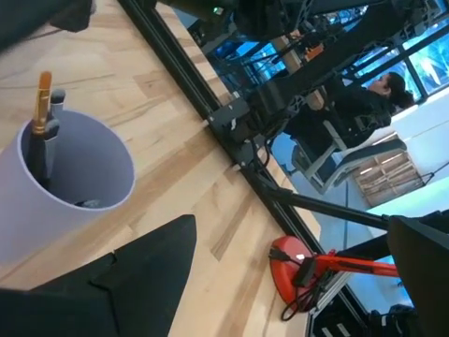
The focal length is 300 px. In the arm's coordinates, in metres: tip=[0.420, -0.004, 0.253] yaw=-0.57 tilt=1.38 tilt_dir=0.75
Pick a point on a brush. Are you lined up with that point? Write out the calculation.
Brush: at (42, 103)
Spot straight below the gripper: left of the picture
Error right in the picture ≈ -0.093 m, after correcting for the viewing angle (in raw pixels, the point is right of the landing spot)
Error up in the picture ≈ 0.093 m
Picture right, in the arm's axes = (cos(yaw), sin(yaw)) = (cos(-0.57), sin(-0.57)) = (0.842, -0.540)
Picture up, in the arm's axes = (-sin(yaw), cos(yaw)) = (0.540, 0.842)
Move = error right · picture right + error up · picture up = -0.093 · (0.842, -0.540) + 0.093 · (0.540, 0.842) = (-0.028, 0.129) m
Goal = tip + move = (0.420, -0.004) + (-0.028, 0.129) = (0.392, 0.125) m
Length of the move = √((-0.028)² + 0.129²) = 0.132 m
Lined up (within 0.02 m)? 0.132 ≥ 0.02, so no
